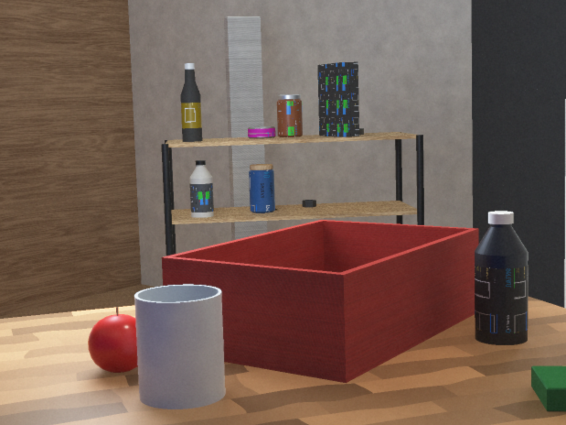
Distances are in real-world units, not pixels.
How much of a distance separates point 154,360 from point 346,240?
546 millimetres

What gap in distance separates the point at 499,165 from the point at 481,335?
1.47m

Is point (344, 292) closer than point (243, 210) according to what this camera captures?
Yes

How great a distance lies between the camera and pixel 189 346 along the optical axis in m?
0.92

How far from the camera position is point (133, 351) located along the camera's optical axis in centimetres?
103.6

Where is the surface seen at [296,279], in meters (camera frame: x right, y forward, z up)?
(0.015, 1.021, -0.075)

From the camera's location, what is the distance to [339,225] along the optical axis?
1415 millimetres

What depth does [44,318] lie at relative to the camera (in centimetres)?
134.4

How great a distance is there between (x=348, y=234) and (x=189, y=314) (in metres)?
0.53

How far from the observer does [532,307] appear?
1334 millimetres

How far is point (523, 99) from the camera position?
7.953 feet

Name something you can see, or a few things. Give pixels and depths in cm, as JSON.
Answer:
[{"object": "mug", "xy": [180, 346], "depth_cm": 92.0}, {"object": "block", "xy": [563, 388], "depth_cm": 89.3}, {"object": "bottle", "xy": [501, 284], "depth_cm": 112.7}]

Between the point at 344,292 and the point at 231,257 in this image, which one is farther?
the point at 231,257

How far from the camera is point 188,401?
92.8 centimetres

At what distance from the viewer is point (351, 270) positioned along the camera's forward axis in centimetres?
100.9

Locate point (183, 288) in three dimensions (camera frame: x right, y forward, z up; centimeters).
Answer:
(-11.0, 100.3, -8.4)

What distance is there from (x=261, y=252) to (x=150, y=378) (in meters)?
0.39
